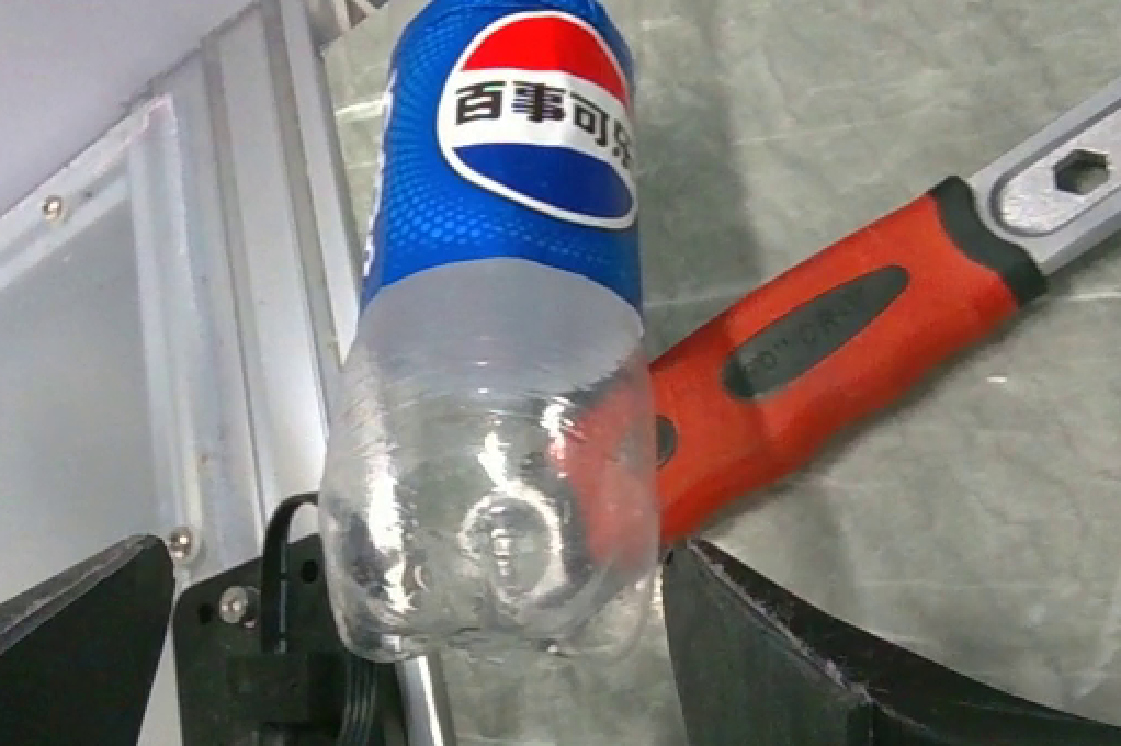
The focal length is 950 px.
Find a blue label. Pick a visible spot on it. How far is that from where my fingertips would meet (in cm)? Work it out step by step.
Where the fingertips would meet: at (417, 559), depth ≈ 14.9 cm
Blue label: at (503, 174), depth ≈ 18.3 cm
Forward = object depth − fingertip depth = 18.3 − 14.9 = 3.4 cm
Right of the fingertips ≈ 1.5 cm
Down from the fingertips ≈ -6.9 cm
Straight-line distance = √(forward² + right² + down²) = √(3.4² + 1.5² + (-6.9)²) = 7.8 cm
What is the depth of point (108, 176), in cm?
36.2
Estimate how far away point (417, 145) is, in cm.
19.4
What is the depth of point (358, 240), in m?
0.29
